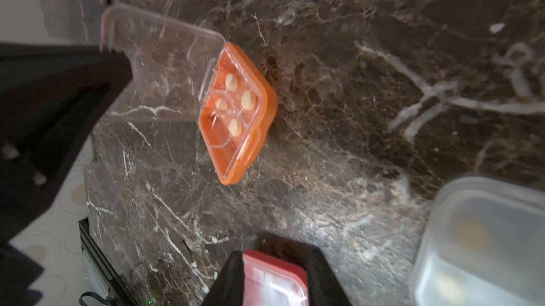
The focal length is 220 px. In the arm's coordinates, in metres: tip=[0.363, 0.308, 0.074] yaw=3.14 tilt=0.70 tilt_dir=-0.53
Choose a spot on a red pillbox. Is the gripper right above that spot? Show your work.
Red pillbox: at (275, 293)
Going straight down, the gripper lands at: (330, 209)
Error right in the picture ≈ -0.034 m
Error up in the picture ≈ -0.064 m
Picture right, in the arm's axes = (cos(yaw), sin(yaw)) = (cos(3.14), sin(3.14)) = (-1.000, 0.002)
Picture up, in the arm's axes = (-sin(yaw), cos(yaw)) = (-0.002, -1.000)
Move = error right × picture right + error up × picture up = -0.034 × (-1.000, 0.002) + (-0.064) × (-0.002, -1.000) = (0.034, 0.064) m
Goal = tip + move = (0.363, 0.308) + (0.034, 0.064) = (0.397, 0.372) m
Distance to move = √(0.034² + 0.064²) = 0.072 m
Lined up (within 0.02 m)? 0.072 ≥ 0.02, so no
